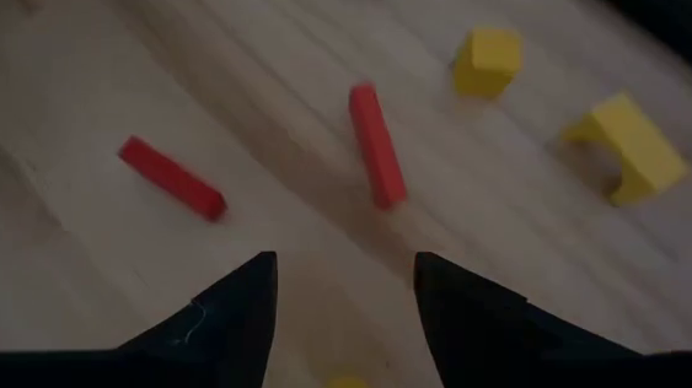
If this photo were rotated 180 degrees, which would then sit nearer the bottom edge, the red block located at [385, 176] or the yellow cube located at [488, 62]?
the yellow cube
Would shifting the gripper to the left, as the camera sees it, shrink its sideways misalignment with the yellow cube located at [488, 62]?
no
